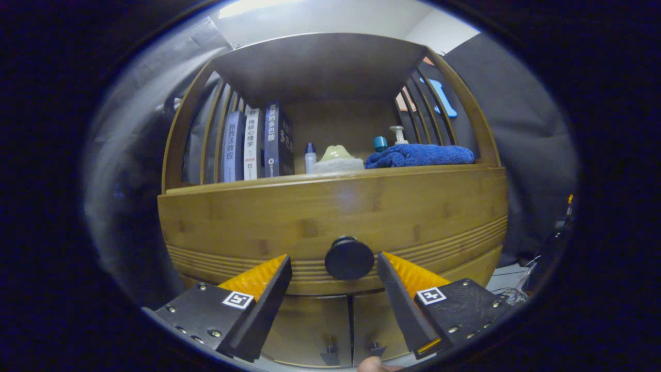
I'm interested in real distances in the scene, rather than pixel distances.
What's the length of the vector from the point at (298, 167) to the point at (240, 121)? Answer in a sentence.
The straight-line distance between the point at (298, 167) and the point at (240, 121) is 23.8 cm.
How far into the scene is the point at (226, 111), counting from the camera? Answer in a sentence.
In camera coordinates, the point at (226, 111) has a depth of 33.2 cm.
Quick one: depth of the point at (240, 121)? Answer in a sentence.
The point at (240, 121) has a depth from the camera of 35.5 cm.
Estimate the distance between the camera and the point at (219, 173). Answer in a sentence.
From the lens, the point at (219, 173) is about 32.7 cm away.
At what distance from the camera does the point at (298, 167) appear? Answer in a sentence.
The distance from the camera to the point at (298, 167) is 50.9 cm.
